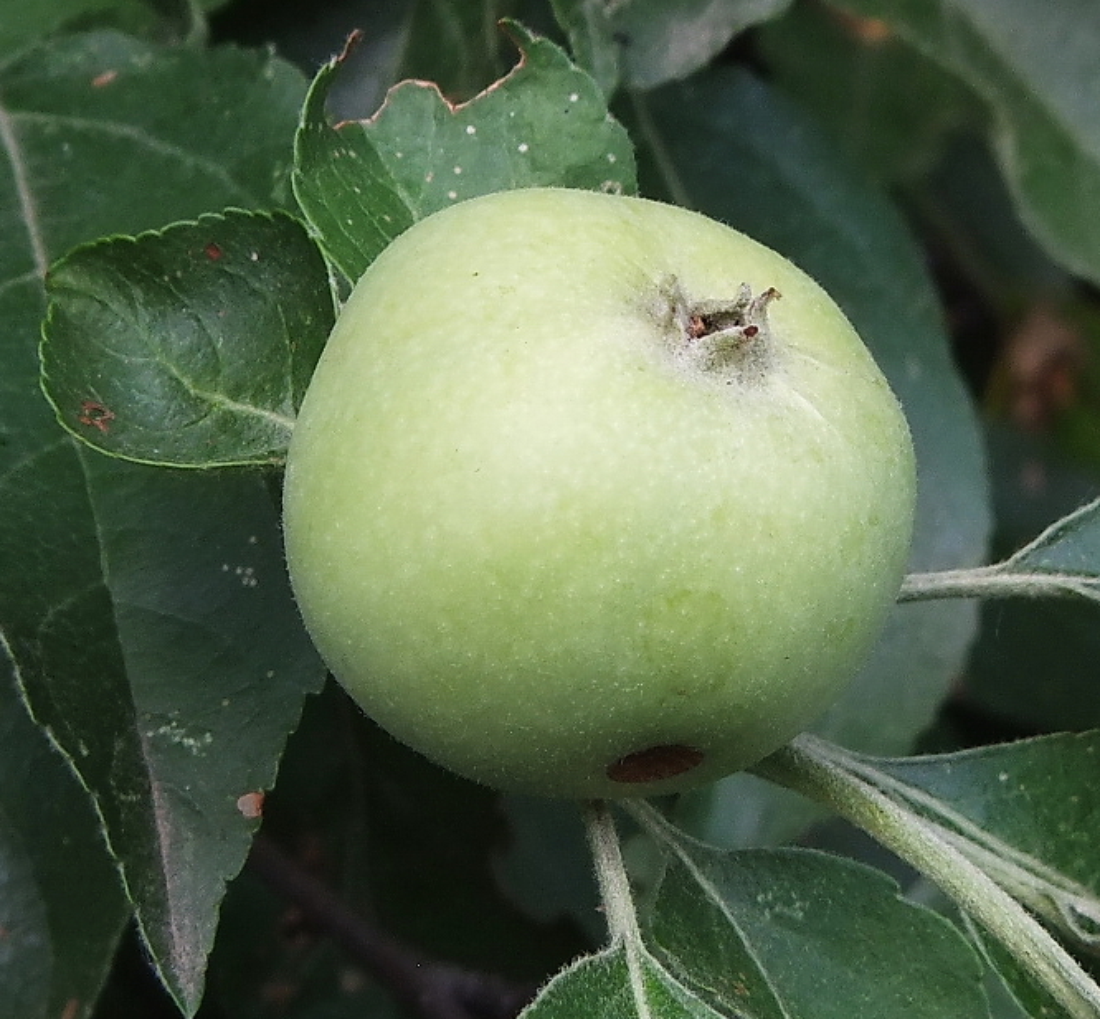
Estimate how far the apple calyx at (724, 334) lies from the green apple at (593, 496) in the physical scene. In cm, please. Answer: The distance is about 2.0 cm.
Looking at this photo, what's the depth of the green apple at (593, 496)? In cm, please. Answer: Around 18.9 cm.
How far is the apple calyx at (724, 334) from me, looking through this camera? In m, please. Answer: Its depth is about 0.197 m.
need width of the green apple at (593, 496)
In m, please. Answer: 0.054 m or so.
